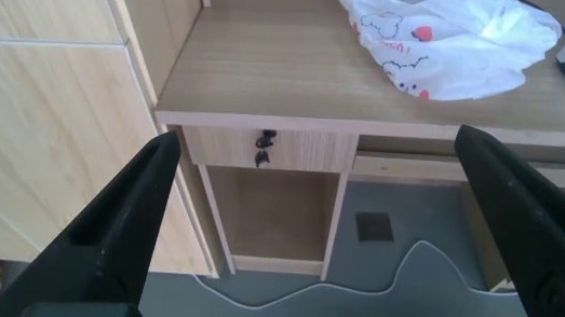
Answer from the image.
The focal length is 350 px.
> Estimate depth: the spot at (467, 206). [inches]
About 43.7 inches.
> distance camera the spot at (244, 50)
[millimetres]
About 598 millimetres.
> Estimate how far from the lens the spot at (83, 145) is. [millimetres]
About 564 millimetres.
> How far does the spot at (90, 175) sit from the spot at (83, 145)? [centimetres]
About 8.3 centimetres.
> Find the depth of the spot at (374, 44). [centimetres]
About 53.4 centimetres.
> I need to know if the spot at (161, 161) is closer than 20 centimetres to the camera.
Yep.
